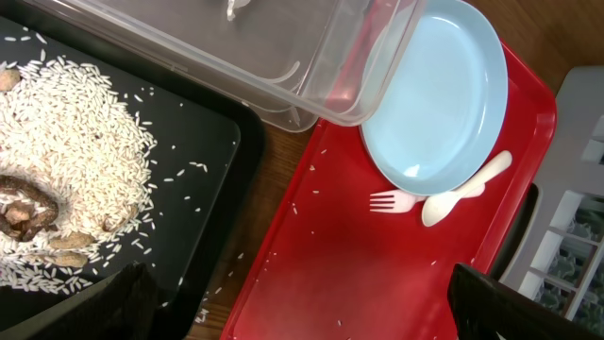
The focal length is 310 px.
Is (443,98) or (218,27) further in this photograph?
(443,98)

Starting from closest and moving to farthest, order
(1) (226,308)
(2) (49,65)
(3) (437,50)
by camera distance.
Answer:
(2) (49,65), (1) (226,308), (3) (437,50)

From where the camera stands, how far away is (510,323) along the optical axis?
0.067 meters

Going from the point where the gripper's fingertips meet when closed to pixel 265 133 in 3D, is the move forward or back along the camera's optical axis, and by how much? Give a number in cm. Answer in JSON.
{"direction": "forward", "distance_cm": 15.2}

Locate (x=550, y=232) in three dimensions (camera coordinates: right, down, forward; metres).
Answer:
(0.286, 0.071, 0.349)

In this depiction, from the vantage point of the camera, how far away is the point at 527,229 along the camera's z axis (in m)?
0.368

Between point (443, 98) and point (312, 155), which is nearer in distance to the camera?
point (312, 155)

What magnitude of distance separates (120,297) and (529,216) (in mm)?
439

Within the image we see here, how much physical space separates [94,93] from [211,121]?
0.079 metres

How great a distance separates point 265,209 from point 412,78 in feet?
0.621

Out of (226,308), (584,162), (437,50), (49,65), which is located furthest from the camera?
(584,162)

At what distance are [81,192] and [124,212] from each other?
30 millimetres

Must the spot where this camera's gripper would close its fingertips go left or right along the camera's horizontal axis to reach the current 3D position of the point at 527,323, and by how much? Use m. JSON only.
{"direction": "right", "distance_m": 0.047}

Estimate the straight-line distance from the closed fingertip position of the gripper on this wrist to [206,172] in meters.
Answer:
0.170

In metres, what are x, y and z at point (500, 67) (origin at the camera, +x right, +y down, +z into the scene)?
(0.209, -0.109, 0.319)

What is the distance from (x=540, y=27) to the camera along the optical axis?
14.24 inches

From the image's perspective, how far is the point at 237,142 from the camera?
249 mm

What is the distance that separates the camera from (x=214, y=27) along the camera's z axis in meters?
0.227

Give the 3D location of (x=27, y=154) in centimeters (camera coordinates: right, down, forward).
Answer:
(-17.8, -1.1, 19.7)

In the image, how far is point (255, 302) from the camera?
0.921 feet

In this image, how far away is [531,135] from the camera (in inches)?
15.22

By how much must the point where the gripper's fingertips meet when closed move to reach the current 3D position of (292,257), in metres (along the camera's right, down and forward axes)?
(-0.009, 0.047, 0.191)

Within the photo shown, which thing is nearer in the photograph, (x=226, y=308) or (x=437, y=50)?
(x=226, y=308)

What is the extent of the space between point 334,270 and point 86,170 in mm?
230

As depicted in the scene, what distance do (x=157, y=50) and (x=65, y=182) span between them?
0.110 meters

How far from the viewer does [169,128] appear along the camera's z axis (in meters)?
0.228

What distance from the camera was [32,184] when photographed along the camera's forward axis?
0.200m
